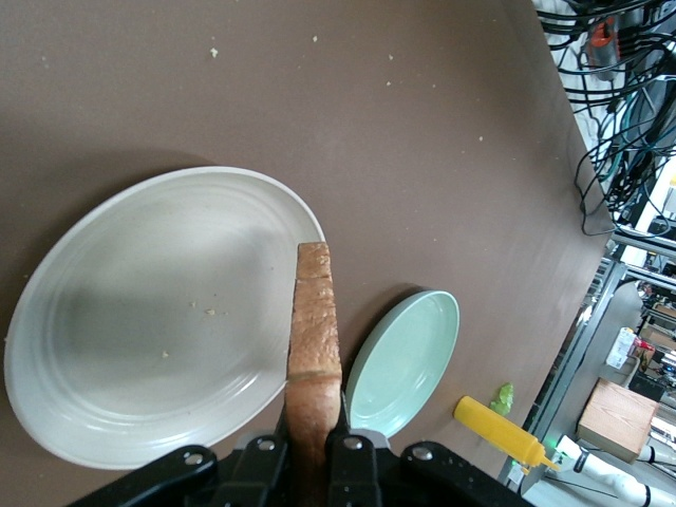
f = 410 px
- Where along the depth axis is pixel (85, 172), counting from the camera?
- 20 cm.
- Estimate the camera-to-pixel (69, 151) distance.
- 19 cm.
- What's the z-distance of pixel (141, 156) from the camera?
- 22 cm.
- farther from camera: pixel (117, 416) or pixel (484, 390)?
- Pixel (484, 390).
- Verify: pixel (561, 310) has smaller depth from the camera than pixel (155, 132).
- No.
